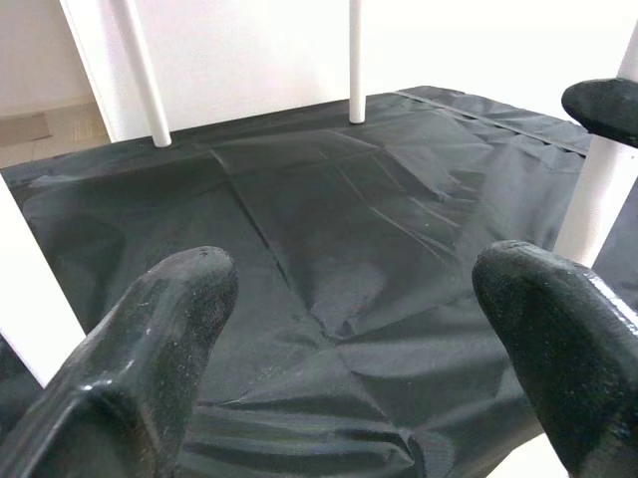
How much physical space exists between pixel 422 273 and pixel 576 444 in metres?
0.301

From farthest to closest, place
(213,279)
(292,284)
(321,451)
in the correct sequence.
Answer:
(292,284) → (321,451) → (213,279)

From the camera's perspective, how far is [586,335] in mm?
63

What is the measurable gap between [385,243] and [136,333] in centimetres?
35.0

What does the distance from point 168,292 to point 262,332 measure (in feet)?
0.781

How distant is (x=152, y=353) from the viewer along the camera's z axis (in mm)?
61

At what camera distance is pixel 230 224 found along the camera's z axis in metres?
0.428

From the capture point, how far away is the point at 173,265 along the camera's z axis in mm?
83

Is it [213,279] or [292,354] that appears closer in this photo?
[213,279]

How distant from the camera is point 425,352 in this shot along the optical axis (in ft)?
0.981

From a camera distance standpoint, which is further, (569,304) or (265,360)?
(265,360)

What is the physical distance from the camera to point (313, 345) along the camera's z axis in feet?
0.965

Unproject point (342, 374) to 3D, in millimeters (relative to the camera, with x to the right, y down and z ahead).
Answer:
(15, 92, 278)

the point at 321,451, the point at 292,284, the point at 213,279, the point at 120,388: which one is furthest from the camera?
the point at 292,284

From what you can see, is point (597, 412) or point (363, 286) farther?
point (363, 286)

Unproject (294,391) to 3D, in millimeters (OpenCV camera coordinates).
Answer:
(-17, 99, 266)

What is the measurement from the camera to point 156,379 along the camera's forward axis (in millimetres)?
61

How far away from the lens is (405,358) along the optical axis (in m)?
0.294

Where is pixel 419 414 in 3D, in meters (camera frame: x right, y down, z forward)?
(0.064, 0.115, 0.268)

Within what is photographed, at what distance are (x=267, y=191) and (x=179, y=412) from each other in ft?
1.439

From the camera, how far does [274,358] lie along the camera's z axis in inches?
11.18

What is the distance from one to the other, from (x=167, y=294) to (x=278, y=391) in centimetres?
21.4
